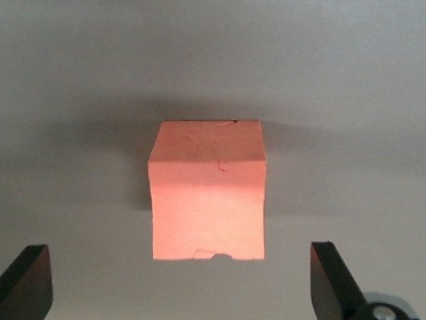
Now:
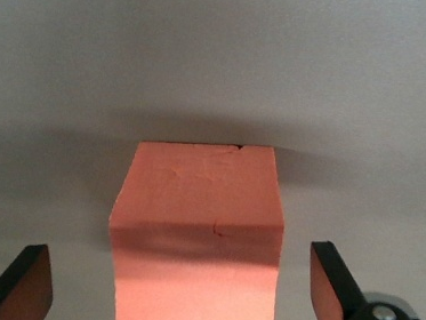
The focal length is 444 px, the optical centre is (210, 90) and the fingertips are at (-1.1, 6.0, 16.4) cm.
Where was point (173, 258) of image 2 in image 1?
[191, 190]
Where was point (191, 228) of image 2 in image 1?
[203, 167]
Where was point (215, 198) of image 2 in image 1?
[219, 150]
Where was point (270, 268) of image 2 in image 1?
[258, 194]
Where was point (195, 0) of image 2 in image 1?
[199, 17]
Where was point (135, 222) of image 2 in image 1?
[164, 165]
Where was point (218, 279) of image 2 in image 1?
[223, 204]
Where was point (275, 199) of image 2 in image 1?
[261, 149]
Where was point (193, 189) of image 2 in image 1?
[203, 146]
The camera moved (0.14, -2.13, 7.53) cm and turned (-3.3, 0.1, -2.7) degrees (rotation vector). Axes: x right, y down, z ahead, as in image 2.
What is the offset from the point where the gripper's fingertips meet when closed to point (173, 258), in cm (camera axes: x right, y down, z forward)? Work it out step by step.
In image 1: (191, 190)
Lens distortion: small
With the camera's turn undone = (191, 190) rotated by (3.3, -0.1, 2.7) degrees = (186, 162)
Disparity in y = 162 - 258 = -96 px
Pixels from centre = 162 - 90 = 72 px
Depth = (focal length * move down - pixels from centre * move ahead) / disparity = (444 * (-2.13) - 72 * 7.53) / (-96) = (-945.72 - 542.16) / (-96) = -1487.88 / (-96) = 15.5 cm
Right of the camera = (x - centre x) * depth / focal length = (173 - 210) * 15.5 / 444 = -1.3 cm
Down from the camera = (y - centre y) * depth / focal length = (258 - 90) * 15.5 / 444 = 5.9 cm
From the fingertips = (right, down, depth) - fingertips = (-1.3, 5.9, 15.5) - (-1.1, 6.0, 16.4) = (-0.2, -0.1, -0.9) cm
Would closing now pinch that exact spot? yes
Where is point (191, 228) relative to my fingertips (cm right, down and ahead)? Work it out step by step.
In image 1: (203, 167)
Lens distortion: small
With the camera's turn undone = (203, 167) rotated by (3.3, -0.1, 2.7) degrees = (199, 140)
Disparity in y = 140 - 228 = -88 px
Pixels from centre = 140 - 90 = 50 px
Depth = (focal length * move down - pixels from centre * move ahead) / disparity = (444 * (-2.13) - 50 * 7.53) / (-88) = (-945.72 - 376.5) / (-88) = -1322.22 / (-88) = 15.0 cm
Right of the camera = (x - centre x) * depth / focal length = (191 - 210) * 15.0 / 444 = -0.6 cm
Down from the camera = (y - centre y) * depth / focal length = (228 - 90) * 15.0 / 444 = 4.7 cm
From the fingertips = (right, down, depth) - fingertips = (-0.6, 4.7, 15.0) - (-1.1, 6.0, 16.4) = (0.5, -1.3, -1.4) cm
Would closing now pinch that exact spot? maybe
